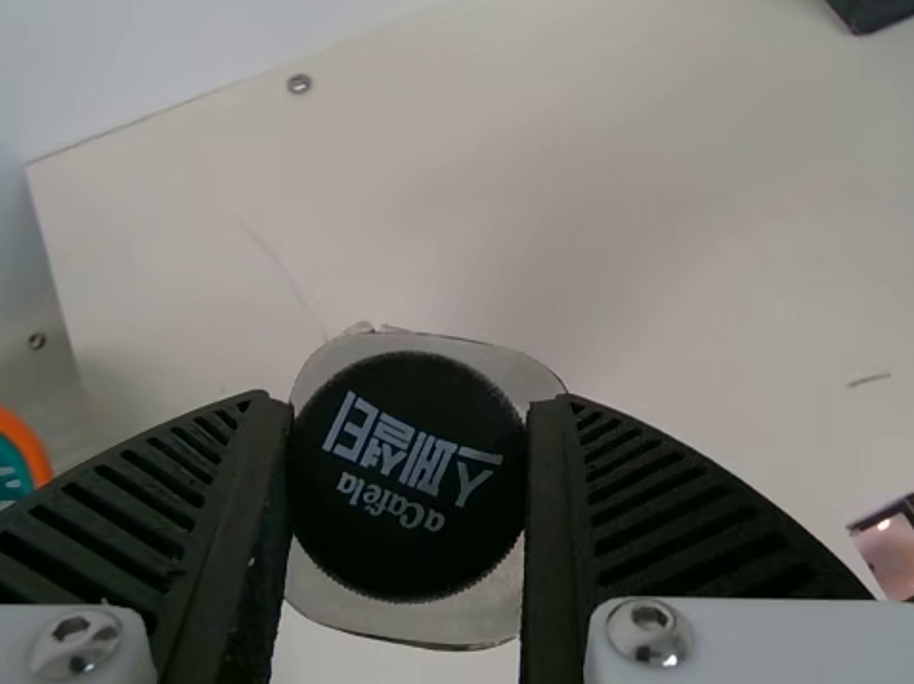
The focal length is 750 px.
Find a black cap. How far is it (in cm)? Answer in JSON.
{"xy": [410, 446], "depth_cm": 11.5}
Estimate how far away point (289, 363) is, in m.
0.39
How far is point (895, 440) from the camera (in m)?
0.36
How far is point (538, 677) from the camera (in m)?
0.07
